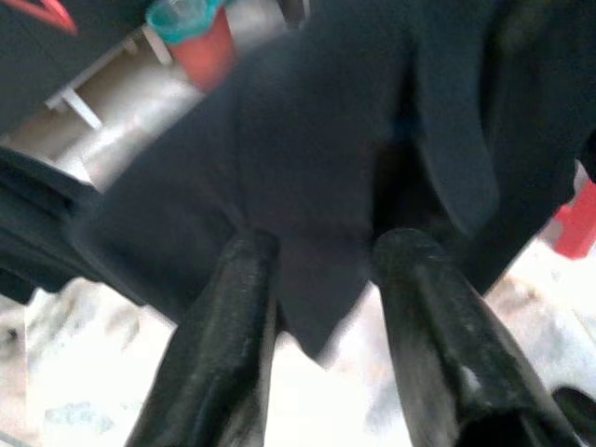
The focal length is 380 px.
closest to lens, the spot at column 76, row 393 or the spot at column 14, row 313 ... spot at column 76, row 393
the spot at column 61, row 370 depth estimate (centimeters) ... 90.9
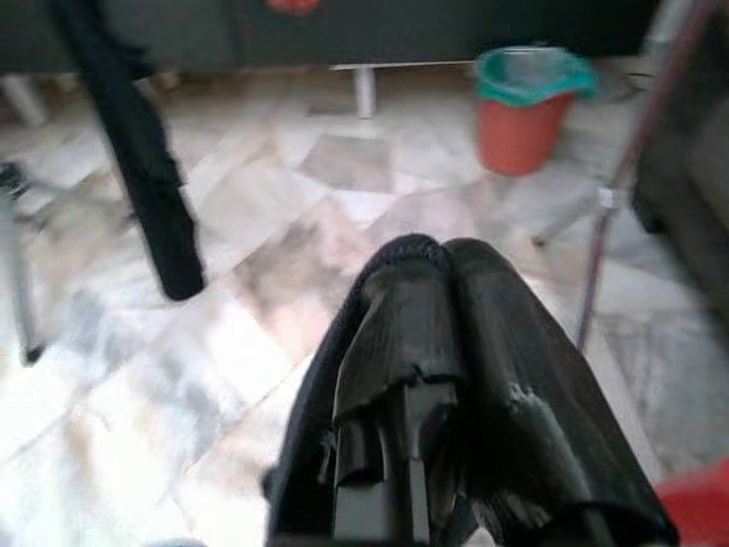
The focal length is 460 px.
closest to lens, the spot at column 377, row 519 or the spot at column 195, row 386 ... spot at column 377, row 519
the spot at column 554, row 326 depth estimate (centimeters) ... 8.3
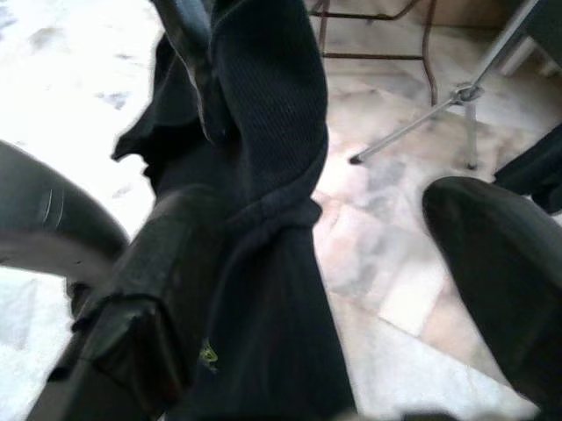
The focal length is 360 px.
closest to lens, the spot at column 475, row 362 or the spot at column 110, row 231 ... spot at column 110, row 231
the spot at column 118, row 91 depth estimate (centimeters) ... 121.8
